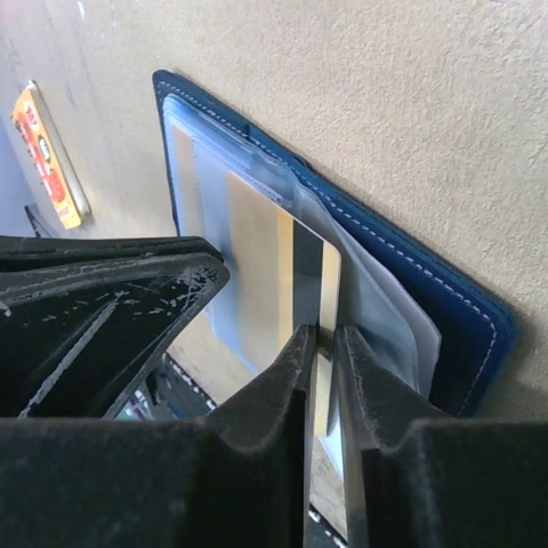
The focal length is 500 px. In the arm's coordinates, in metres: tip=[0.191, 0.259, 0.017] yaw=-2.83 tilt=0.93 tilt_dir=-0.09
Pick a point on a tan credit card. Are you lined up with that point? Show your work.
Tan credit card: at (288, 262)
Going straight down, the gripper lands at: (327, 332)
Gap right in the picture ≈ -0.016 m
Gap up in the picture ≈ 0.018 m
Picture right, in the arm's axes = (cos(yaw), sin(yaw)) = (cos(-2.83), sin(-2.83)) = (-0.952, -0.307)
Picture up, in the arm's axes = (-sin(yaw), cos(yaw)) = (0.307, -0.952)
Move = gap right · picture right + gap up · picture up = -0.016 · (-0.952, -0.307) + 0.018 · (0.307, -0.952) = (0.021, -0.012) m
New position = tip + move = (0.191, 0.259) + (0.021, -0.012) = (0.212, 0.247) m
Distance to move = √(0.021² + (-0.012)²) = 0.024 m
Lined up (within 0.02 m)? 0.024 ≥ 0.02, so no
